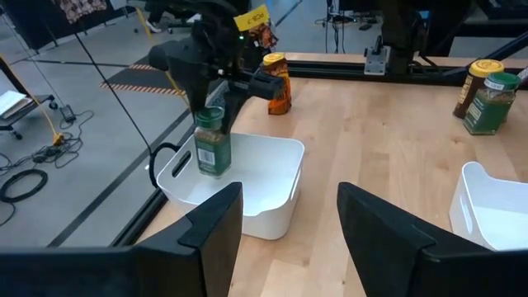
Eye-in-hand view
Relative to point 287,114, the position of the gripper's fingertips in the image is lower.
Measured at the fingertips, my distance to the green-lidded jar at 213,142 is 29.8 centimeters.
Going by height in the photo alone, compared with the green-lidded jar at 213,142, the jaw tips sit lower.
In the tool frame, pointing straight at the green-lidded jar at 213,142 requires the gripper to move down.
